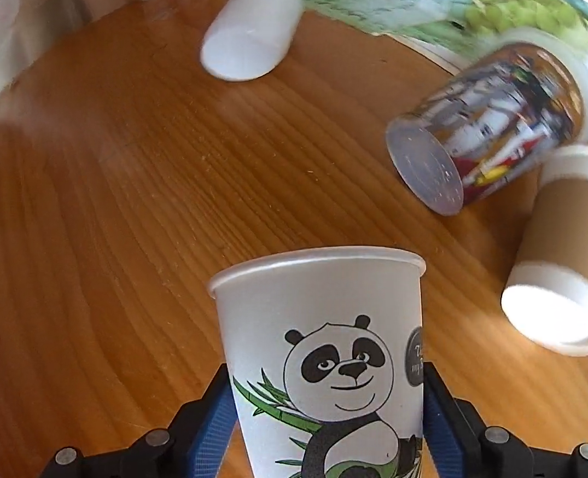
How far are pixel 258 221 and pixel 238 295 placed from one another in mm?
93

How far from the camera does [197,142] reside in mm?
207

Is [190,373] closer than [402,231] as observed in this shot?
Yes

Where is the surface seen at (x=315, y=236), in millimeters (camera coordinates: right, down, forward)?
(11, -1, 168)

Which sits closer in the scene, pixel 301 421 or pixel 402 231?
pixel 301 421

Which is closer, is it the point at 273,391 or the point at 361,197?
the point at 273,391

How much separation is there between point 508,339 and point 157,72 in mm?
327

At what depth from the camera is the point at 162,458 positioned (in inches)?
2.48

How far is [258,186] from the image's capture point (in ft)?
0.608

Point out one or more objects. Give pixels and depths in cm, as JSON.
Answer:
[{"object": "panda cup", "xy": [329, 388], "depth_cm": 7.3}, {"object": "worktop", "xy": [116, 202], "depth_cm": 19.2}]

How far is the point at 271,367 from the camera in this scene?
0.077 metres

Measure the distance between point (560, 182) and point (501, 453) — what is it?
12.5 cm

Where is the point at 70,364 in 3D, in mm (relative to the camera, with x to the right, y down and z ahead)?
(-125, 63, 147)

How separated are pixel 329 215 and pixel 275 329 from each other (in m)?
0.103

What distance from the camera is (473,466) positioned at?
5.6 centimetres

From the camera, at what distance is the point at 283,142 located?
0.200 meters

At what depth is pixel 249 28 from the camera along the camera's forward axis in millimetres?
192

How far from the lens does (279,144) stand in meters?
0.199
